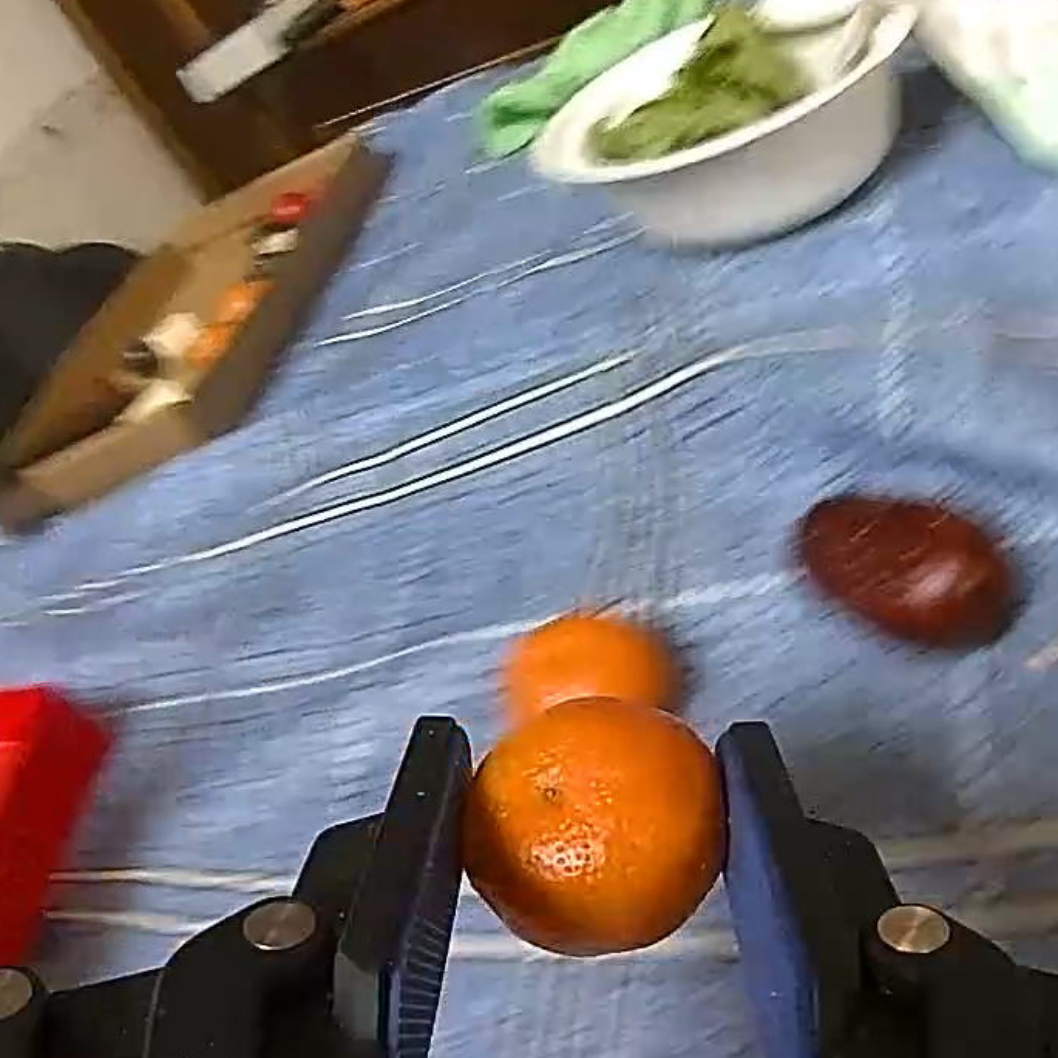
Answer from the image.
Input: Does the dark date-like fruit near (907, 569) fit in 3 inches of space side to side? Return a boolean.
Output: True
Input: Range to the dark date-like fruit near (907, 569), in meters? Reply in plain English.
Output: The distance between the lens and the dark date-like fruit near (907, 569) is 0.171 meters.
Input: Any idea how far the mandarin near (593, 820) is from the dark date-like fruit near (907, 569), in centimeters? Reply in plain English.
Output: From the mandarin near (593, 820) to the dark date-like fruit near (907, 569) it is 9.4 centimeters.
